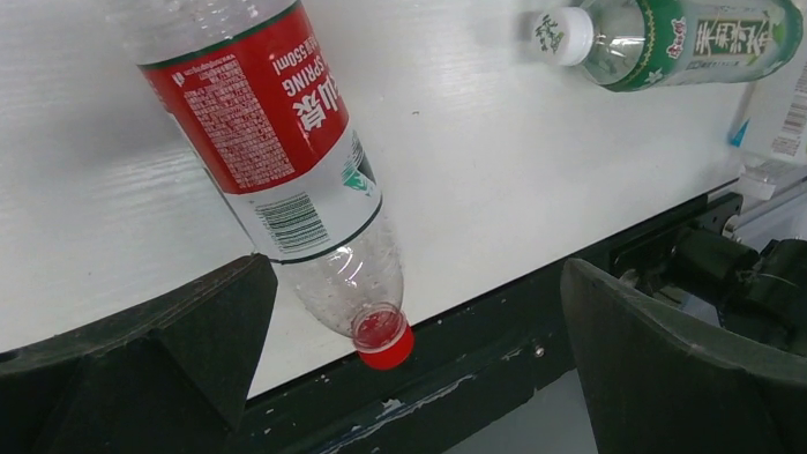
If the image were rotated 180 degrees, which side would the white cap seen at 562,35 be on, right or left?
Left
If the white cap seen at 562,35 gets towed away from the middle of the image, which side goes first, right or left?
Right
